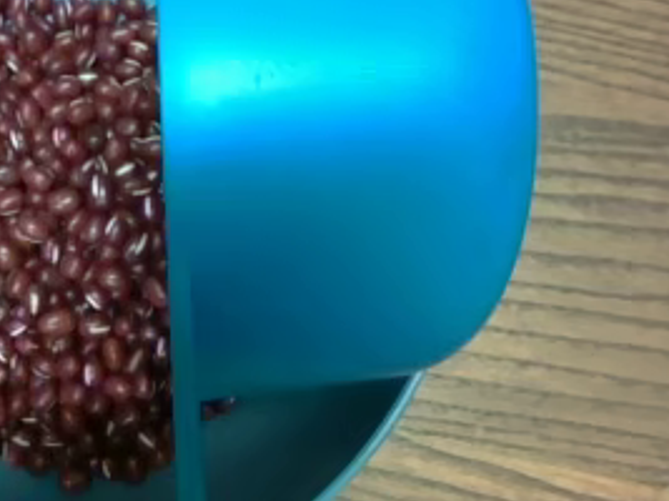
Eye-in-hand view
Question: how far apart the spot at pixel (x=449, y=66) and the spot at pixel (x=414, y=329)
Answer in cm.
Answer: 3cm

Question: Can you tell how far the spot at pixel (x=414, y=329) is from the camera? Answer in cm.
Answer: 11cm

Question: Work out how far the spot at pixel (x=294, y=146) is from the spot at pixel (x=660, y=354). Answer in cm.
Answer: 21cm

Question: Who's farther from the camera here, the spot at pixel (x=294, y=146) or the spot at pixel (x=512, y=434)?
Answer: the spot at pixel (x=512, y=434)

Question: What depth does the camera see the spot at pixel (x=660, y=354) at? Answer in cm.
Answer: 27cm

Question: Depth estimate for the spot at pixel (x=449, y=66), please. Answer in cm.
Answer: 10cm

Question: Compare the depth of the spot at pixel (x=655, y=236) and the spot at pixel (x=234, y=249). Which is farther?
Answer: the spot at pixel (x=655, y=236)

